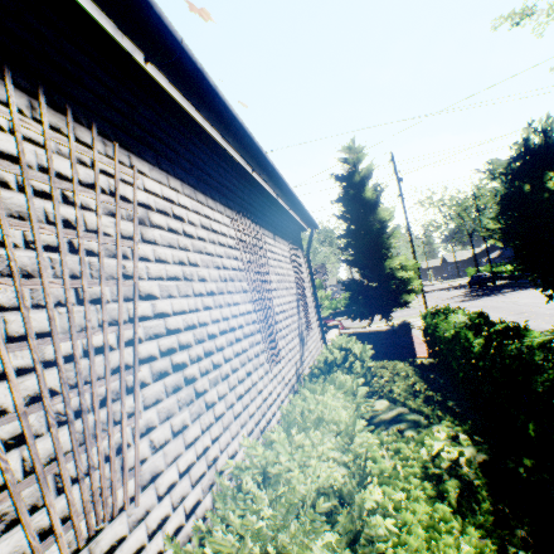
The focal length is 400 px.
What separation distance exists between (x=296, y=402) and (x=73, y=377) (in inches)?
114

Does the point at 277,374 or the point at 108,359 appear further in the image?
the point at 277,374

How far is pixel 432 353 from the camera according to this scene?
12742 millimetres

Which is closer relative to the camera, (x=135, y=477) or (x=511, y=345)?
(x=135, y=477)

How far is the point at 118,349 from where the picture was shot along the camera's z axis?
6.64ft

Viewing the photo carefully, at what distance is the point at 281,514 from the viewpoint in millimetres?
2076

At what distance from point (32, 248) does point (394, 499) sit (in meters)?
3.94

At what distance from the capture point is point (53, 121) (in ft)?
6.05

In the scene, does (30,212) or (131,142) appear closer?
(30,212)

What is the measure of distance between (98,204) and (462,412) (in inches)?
325

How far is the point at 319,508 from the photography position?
2179 millimetres

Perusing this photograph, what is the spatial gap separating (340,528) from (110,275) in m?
1.78

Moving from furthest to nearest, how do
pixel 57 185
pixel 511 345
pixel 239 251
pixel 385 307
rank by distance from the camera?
pixel 385 307
pixel 511 345
pixel 239 251
pixel 57 185

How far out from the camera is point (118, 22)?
2.12 metres

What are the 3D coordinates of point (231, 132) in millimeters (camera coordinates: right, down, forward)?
(-439, -1376, 3764)

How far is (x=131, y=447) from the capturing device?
1.99m

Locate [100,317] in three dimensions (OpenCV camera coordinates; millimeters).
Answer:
(-845, 191, 1926)

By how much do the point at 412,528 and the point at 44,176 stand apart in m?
3.60

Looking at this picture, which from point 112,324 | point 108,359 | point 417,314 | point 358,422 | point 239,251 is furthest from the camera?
point 417,314

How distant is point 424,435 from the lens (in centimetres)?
562

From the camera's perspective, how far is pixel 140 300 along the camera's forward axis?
2.30 meters

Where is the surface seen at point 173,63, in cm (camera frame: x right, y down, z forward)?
(-68, -139, 255)

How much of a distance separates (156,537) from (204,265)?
191cm
